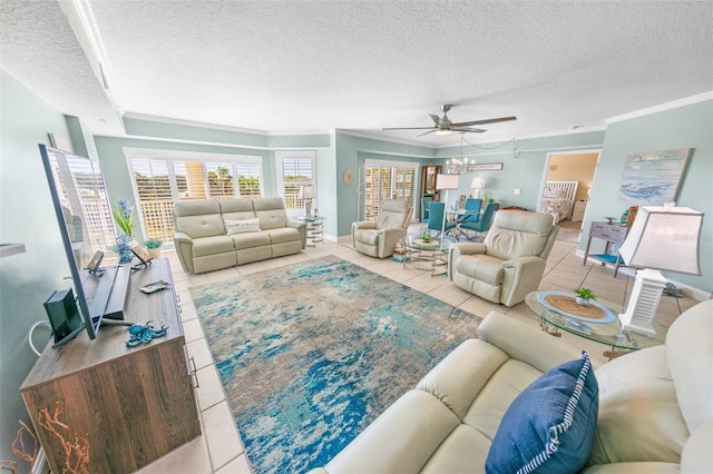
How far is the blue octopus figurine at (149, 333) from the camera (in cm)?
121.0
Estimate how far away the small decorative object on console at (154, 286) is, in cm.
176.6
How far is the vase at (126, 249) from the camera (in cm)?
227.9
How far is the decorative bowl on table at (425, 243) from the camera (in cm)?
361.3
